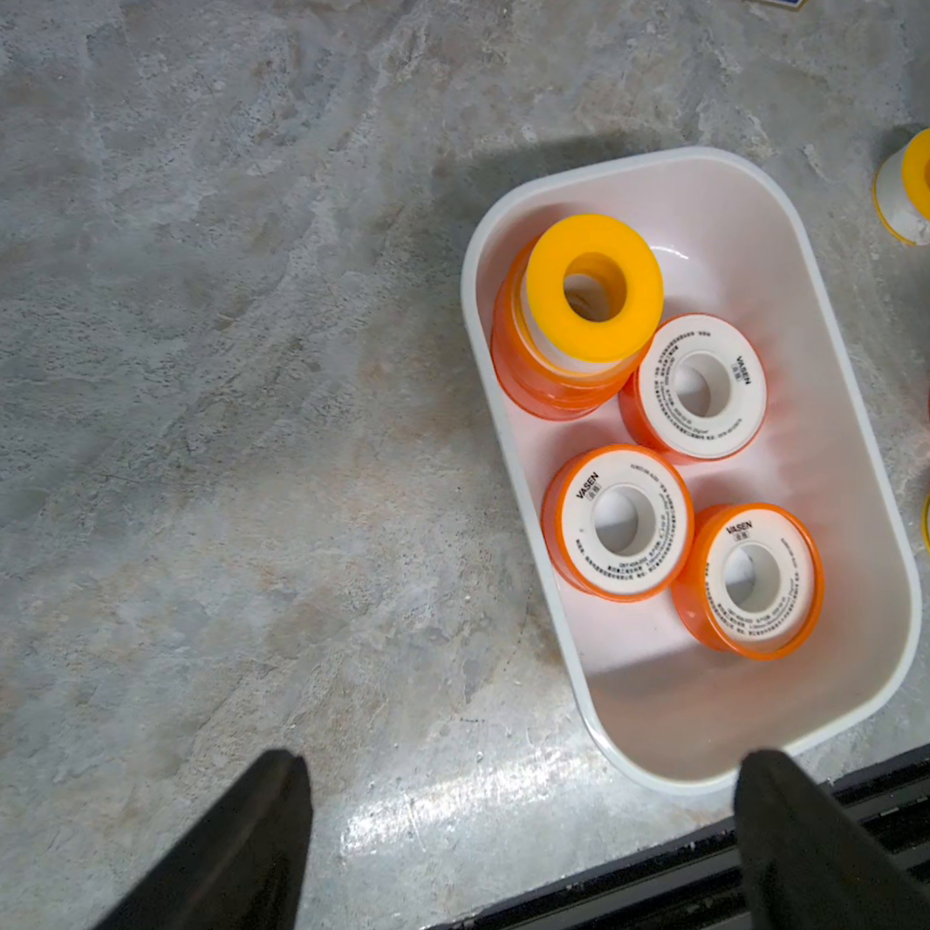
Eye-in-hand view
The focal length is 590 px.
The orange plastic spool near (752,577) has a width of 71 millimeters.
